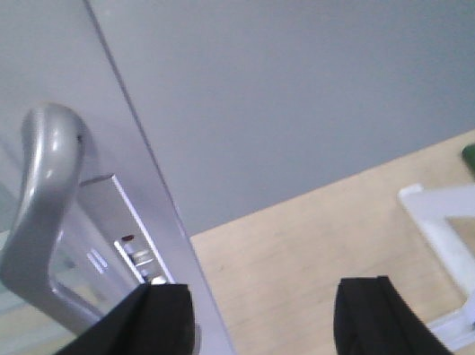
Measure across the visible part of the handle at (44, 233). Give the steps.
Real span: about 10.7 cm
Opposite edges: (35, 108), (51, 317)
Span in the image = sqrt((51 - 35)^2 + (317 - 108)^2) = 210 px
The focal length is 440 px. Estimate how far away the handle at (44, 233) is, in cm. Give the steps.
Distance = focal length * real span / span in the image = 440 * 10.7 / 210 = 22.4 cm
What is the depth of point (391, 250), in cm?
127.1
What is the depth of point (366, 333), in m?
0.10
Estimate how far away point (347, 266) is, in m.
1.25
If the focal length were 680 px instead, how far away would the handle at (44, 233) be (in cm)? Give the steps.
Distance = focal length * real span / span in the image = 680 * 10.7 / 210 = 34.6 cm
